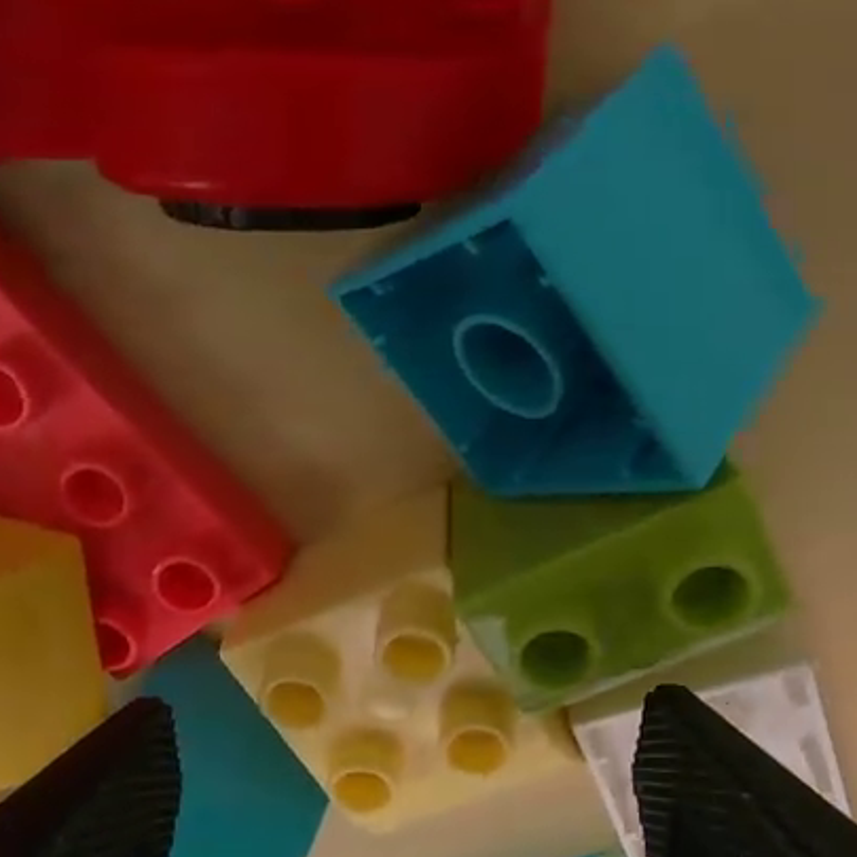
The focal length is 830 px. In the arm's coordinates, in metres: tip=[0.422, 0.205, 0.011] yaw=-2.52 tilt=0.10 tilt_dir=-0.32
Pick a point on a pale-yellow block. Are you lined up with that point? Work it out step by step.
Pale-yellow block: pixel (320, 701)
Going straight down, the gripper lands at: (412, 697)
Gap right in the image: about -0.012 m
Gap up in the image: about -0.001 m
Image right, in the arm's axes = (cos(yaw), sin(yaw)) = (cos(-2.52), sin(-2.52)) = (-0.813, -0.582)
Image up, in the arm's axes = (-sin(yaw), cos(yaw)) = (0.582, -0.813)
Move = gap right * image right + gap up * image up = -0.012 * (-0.813, -0.582) + (-0.001) * (0.582, -0.813) = (0.009, 0.008) m
Goal = tip + move = (0.422, 0.205) + (0.009, 0.008) = (0.431, 0.213) m
Length of the move = sqrt(0.009^2 + 0.008^2) = 0.012 m
Lined up (within 0.02 m)? 0.012 < 0.02, so yes
